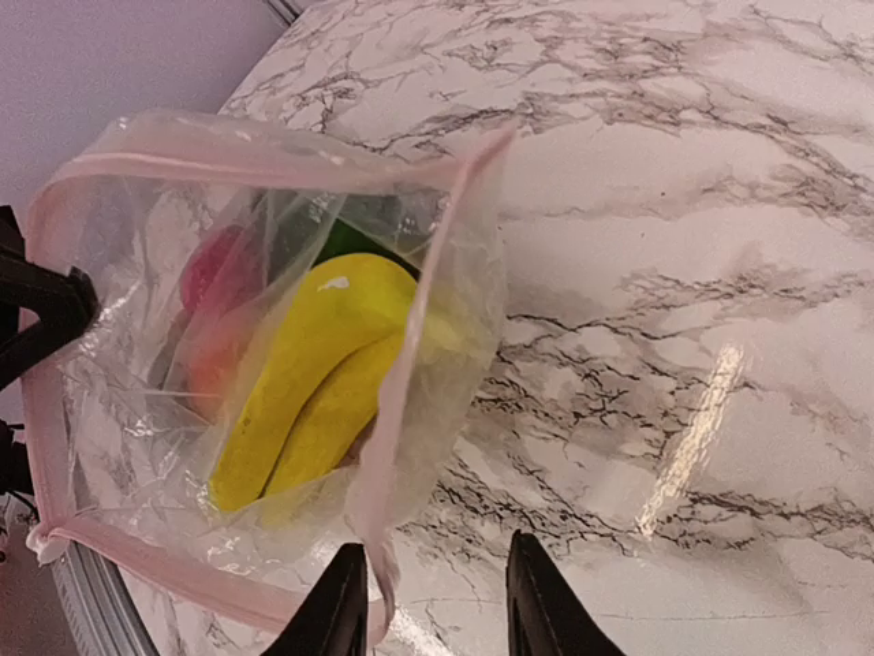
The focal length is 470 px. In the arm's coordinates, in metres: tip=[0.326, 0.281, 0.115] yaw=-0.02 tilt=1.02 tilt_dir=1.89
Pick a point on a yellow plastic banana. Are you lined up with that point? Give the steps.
Yellow plastic banana: pixel (353, 299)
Where the gripper would land if it went straight down: (552, 551)
Gap right in the image ≈ -0.041 m
Gap up in the image ≈ 0.088 m
Image right, in the arm's axes = (cos(yaw), sin(yaw)) = (cos(-0.02), sin(-0.02)) = (1.000, -0.020)
Image up, in the arm's axes = (-sin(yaw), cos(yaw)) = (0.020, 1.000)
Move = gap right · image right + gap up · image up = -0.041 · (1.000, -0.020) + 0.088 · (0.020, 1.000) = (-0.039, 0.089) m
New position = tip + move = (0.326, 0.281) + (-0.039, 0.089) = (0.287, 0.370) m
Distance to move = √((-0.039)² + 0.089²) = 0.097 m
Lined up (within 0.02 m)? 0.097 ≥ 0.02, so no
